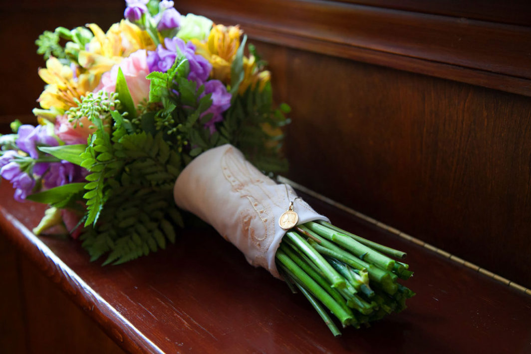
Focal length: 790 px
how big is the purple flower at (x=170, y=56) lengthwise
Options: 10.9 cm | 6.1 cm
Answer: 6.1 cm
how wide would u say the bundle of stems is
Options: 7.2 cm | 12.6 cm
Answer: 7.2 cm
How long is the yellow alstroemeria flower at (x=113, y=47)?
Options: 4.9 cm | 7.0 cm | 9.9 cm
Answer: 7.0 cm
